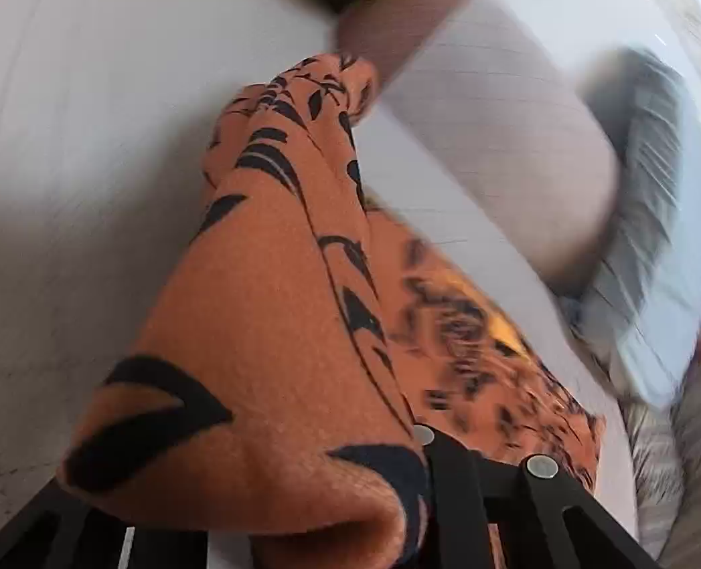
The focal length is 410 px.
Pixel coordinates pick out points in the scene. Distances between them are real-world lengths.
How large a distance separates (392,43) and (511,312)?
1.155 feet

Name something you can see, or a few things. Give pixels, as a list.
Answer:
- orange cloth (280, 302)

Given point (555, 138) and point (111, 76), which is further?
point (555, 138)

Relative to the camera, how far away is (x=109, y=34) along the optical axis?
0.207 meters

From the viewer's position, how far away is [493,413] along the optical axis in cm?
27.8

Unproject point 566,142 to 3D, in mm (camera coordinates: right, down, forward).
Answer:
(318, -196, 511)

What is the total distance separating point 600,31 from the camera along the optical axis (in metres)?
0.561

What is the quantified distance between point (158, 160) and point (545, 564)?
0.241 meters

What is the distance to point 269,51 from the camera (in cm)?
32.9

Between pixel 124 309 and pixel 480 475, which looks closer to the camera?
pixel 480 475

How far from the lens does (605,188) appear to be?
0.535 meters

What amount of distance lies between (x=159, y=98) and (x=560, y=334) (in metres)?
0.551

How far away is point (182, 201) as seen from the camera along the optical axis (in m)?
0.207

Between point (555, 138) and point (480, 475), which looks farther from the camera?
point (555, 138)

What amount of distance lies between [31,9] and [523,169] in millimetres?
575

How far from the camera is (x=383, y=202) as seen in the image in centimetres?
33.6

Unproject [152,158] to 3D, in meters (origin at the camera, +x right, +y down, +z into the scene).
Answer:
(-0.111, -0.070, 0.205)

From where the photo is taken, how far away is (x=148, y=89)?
21.8 cm
